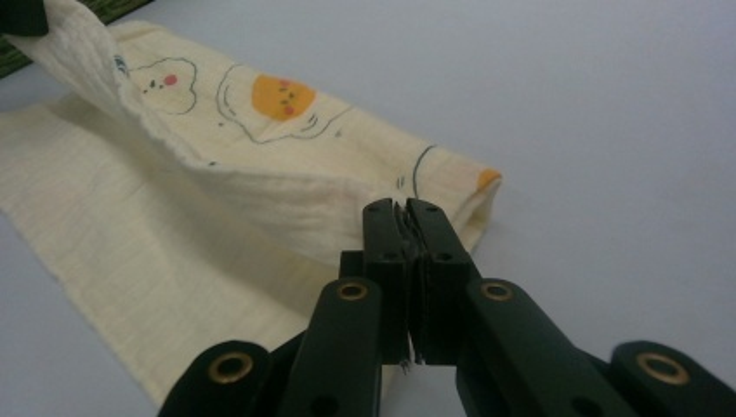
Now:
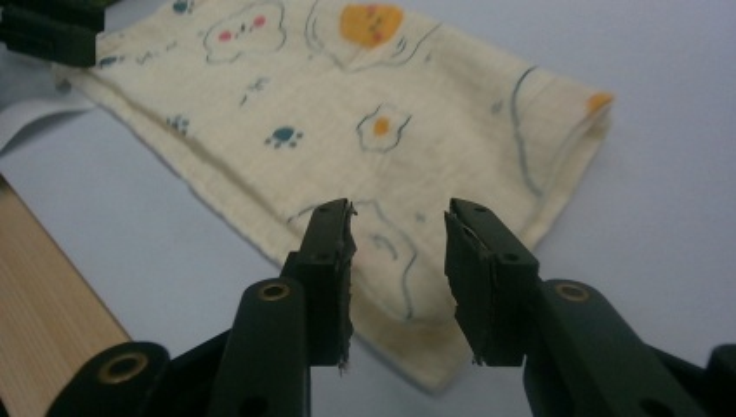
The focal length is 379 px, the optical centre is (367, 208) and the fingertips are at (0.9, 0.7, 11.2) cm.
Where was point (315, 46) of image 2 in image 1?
[226, 113]
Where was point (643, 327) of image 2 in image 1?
out of view
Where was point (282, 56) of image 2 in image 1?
[191, 119]
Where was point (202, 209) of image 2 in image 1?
[76, 321]
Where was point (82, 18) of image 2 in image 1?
out of view
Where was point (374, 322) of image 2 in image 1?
out of view
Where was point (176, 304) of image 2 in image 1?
out of view
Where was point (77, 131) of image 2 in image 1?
out of view
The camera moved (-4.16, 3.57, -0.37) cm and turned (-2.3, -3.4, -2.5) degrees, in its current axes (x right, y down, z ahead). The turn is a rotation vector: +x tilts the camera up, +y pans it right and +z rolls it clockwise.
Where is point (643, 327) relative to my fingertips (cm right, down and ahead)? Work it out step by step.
Same point in image 1: out of view, so can't triangulate
Depth by eye ≈ 11.9 cm
Right of the camera = (x − centre x) × depth ÷ focal length = (643 − 367) × 11.9 ÷ 379 = 8.7 cm
Down from the camera = (y − centre y) × depth ÷ focal length = (327 − 208) × 11.9 ÷ 379 = 3.7 cm
Offset = (right, down, depth) − fingertips = (8.7, 3.7, 11.9) − (0.9, 0.7, 11.2) = (7.8, 3.0, 0.7) cm
Between the fingers? no
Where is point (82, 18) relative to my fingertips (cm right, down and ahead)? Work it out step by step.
Same point in image 1: out of view, so can't triangulate
Depth by eye ≈ 23.0 cm
Right of the camera ≈ -17.5 cm
Down from the camera ≈ -11.6 cm
Offset = (right, down, depth) − fingertips = (-17.5, -11.6, 23.0) − (0.9, 0.7, 11.2) = (-18.4, -12.3, 11.8) cm
Between the fingers? no
